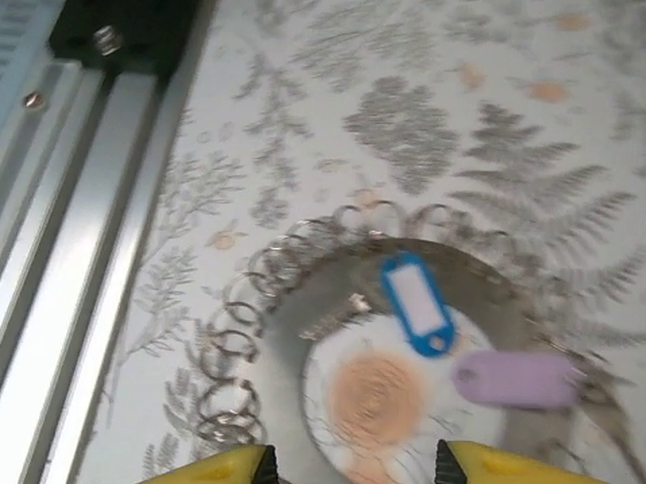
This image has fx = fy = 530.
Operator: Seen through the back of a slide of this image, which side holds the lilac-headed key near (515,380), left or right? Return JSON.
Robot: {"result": "left"}
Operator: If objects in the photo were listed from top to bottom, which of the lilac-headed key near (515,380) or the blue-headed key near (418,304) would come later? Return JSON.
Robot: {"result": "the lilac-headed key"}
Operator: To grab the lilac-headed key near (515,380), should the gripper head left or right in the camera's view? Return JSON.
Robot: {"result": "right"}
